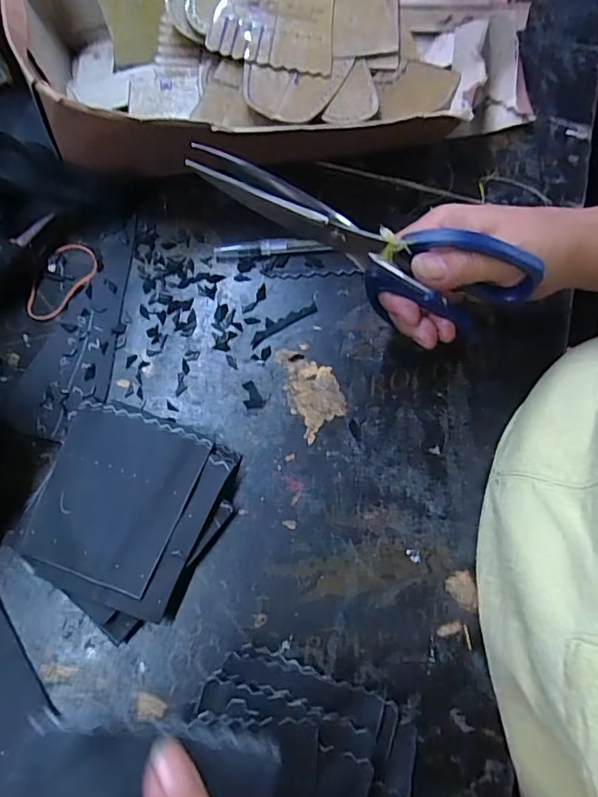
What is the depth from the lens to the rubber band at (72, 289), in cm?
36.7
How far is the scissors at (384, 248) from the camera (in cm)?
27.6
